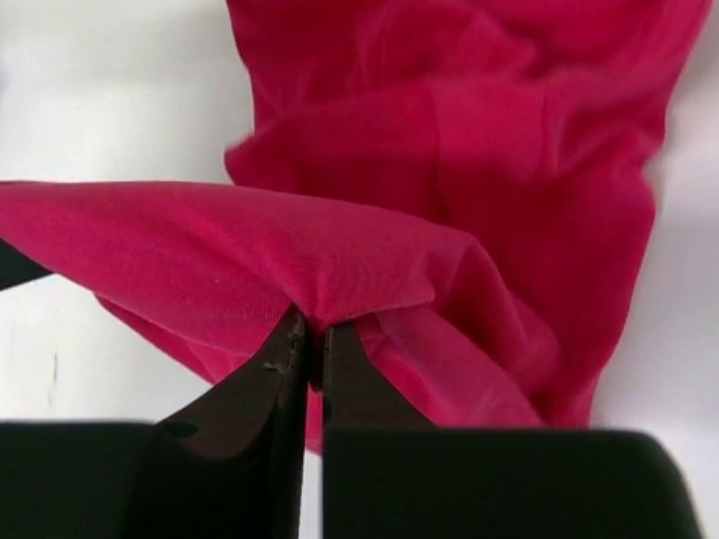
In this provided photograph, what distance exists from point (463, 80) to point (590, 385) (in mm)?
134

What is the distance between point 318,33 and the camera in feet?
0.93

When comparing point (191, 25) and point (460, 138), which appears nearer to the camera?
point (460, 138)

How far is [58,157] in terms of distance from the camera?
409mm

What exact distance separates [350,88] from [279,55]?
43 mm

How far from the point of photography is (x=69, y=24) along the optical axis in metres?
0.39

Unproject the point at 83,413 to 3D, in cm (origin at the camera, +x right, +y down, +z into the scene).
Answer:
(-19.6, 10.2, 43.4)

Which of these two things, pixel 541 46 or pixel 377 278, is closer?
pixel 377 278

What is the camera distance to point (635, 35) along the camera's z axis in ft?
0.74

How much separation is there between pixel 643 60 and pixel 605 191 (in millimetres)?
50

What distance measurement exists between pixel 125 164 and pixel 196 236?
0.26 meters

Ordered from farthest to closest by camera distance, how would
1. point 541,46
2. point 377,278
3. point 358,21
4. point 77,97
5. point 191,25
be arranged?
1. point 77,97
2. point 191,25
3. point 358,21
4. point 541,46
5. point 377,278

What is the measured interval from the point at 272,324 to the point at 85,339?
0.33 meters

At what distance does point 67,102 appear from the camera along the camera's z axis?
39.6 cm

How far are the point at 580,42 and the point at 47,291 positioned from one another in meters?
0.38

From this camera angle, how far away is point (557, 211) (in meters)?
0.25

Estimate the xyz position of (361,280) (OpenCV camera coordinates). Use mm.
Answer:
(0, 2, 139)

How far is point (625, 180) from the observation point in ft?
0.77

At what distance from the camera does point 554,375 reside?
252 millimetres

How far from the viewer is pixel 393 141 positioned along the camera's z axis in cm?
27.1

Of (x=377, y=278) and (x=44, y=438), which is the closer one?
(x=44, y=438)

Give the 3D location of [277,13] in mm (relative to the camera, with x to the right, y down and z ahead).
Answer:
(-39, -122, 285)

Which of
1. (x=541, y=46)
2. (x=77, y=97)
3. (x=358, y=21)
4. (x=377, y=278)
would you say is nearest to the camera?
(x=377, y=278)
